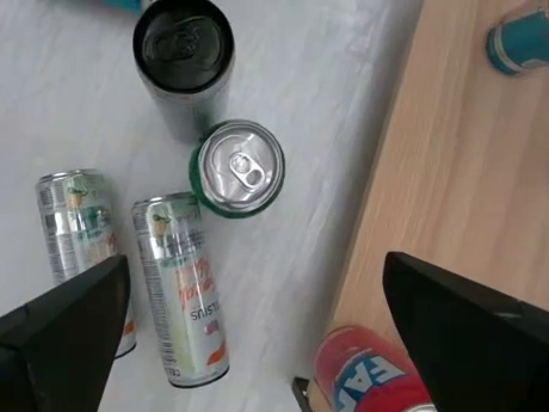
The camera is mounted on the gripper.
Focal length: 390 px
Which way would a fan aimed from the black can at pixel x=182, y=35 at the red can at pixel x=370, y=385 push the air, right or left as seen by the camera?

right

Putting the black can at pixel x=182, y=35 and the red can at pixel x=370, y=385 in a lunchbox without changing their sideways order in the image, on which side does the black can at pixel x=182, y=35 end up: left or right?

left

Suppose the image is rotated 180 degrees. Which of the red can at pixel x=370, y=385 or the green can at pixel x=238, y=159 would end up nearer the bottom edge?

the green can

